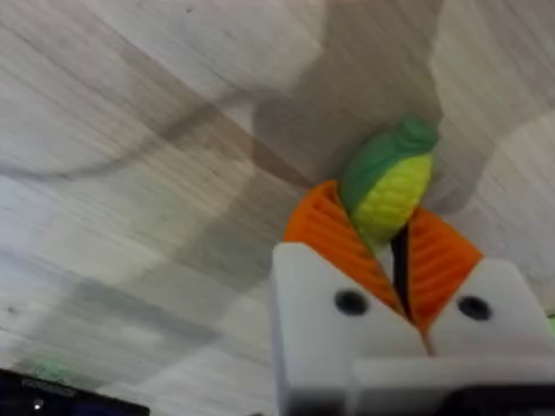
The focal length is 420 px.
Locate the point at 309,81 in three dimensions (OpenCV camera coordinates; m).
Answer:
(0.012, -0.050, 0.166)

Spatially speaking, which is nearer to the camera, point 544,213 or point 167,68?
point 167,68

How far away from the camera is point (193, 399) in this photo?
0.317m

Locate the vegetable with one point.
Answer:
[390, 185]

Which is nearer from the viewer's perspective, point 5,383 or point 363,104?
point 363,104

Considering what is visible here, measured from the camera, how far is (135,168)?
185mm

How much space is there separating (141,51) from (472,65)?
127 mm

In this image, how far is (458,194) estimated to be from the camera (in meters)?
0.208

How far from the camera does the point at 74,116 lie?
16.8 centimetres

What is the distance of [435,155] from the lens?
193 millimetres

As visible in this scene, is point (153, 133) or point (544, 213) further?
point (544, 213)

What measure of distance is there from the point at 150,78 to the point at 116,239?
8.9cm

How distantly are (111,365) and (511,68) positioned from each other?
28.4 centimetres

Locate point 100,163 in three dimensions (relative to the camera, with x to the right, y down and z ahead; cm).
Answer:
(-7.8, -2.0, 18.3)

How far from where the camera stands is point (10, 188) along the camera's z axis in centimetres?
18.8

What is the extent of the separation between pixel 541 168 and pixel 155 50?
0.179 m

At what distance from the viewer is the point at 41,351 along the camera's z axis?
0.871 ft

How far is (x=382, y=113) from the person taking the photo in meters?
0.177
